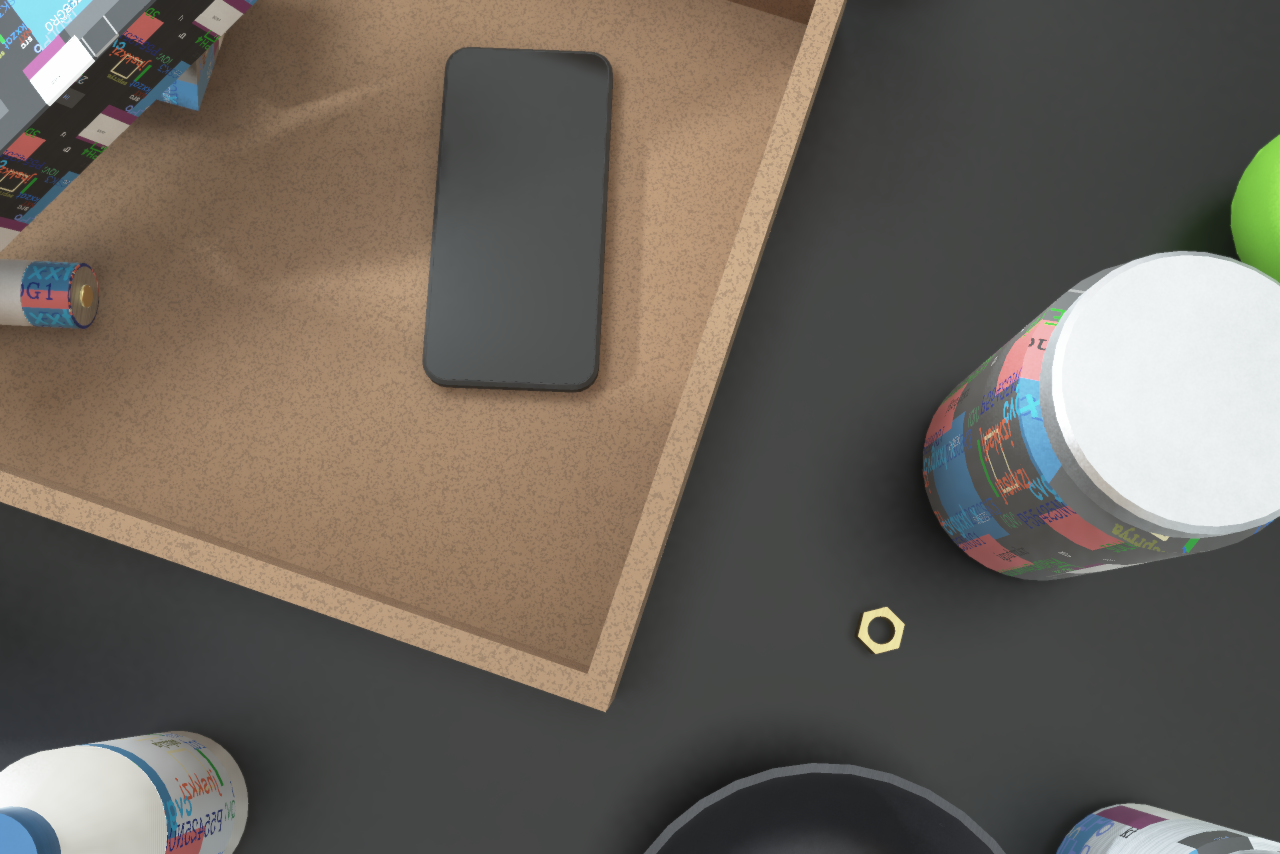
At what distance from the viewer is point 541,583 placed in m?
0.467

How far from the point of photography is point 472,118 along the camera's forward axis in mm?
495

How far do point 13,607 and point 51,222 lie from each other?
0.157 meters

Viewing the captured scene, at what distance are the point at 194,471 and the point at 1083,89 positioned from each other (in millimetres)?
400

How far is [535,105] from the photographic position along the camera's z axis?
19.52 inches

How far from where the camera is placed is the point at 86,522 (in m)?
0.354

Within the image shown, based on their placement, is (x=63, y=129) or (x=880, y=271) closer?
(x=63, y=129)

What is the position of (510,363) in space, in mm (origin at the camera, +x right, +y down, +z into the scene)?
(-51, -25, 475)

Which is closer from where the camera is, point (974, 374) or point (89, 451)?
point (974, 374)

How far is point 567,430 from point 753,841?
0.560 ft

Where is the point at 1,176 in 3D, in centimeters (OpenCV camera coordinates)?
(-21.4, -8.4, 40.3)

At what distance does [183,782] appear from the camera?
0.401 metres

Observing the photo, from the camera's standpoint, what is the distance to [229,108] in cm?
50.4

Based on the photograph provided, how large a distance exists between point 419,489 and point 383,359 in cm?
5.5

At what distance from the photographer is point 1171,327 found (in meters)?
0.336

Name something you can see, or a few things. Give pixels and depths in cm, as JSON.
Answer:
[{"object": "battery", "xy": [47, 294], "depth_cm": 46.2}, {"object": "nut", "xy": [893, 625], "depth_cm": 46.0}]

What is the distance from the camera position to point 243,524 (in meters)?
0.471

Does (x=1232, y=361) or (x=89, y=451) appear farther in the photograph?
(x=89, y=451)
